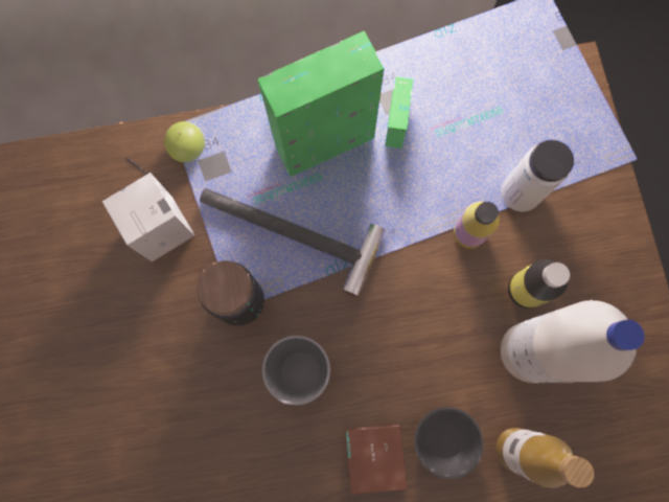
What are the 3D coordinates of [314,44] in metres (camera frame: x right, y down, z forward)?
(-0.051, -0.510, 1.496)

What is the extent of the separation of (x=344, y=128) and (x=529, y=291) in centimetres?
34.6

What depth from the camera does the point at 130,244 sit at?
0.83m

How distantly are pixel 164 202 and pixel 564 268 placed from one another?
1.789ft

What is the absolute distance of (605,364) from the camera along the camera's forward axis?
64.3 cm

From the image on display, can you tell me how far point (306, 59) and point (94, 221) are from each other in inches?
17.38

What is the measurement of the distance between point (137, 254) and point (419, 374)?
47.2 cm

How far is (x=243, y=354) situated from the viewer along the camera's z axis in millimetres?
908

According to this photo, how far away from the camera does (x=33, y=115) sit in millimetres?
1581

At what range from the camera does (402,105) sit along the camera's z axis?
0.91 meters

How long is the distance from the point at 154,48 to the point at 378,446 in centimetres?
103.5

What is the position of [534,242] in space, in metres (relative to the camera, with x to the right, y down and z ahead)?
(0.307, -0.014, 0.942)

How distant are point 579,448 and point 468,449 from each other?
15.9cm

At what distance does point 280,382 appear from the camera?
876 mm

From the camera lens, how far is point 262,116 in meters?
0.99

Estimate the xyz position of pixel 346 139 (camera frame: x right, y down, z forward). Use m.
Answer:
(0.018, -0.170, 0.927)

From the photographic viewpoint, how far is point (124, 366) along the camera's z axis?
0.91 m

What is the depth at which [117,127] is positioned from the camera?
0.99 metres

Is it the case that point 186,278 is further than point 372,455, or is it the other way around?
point 186,278
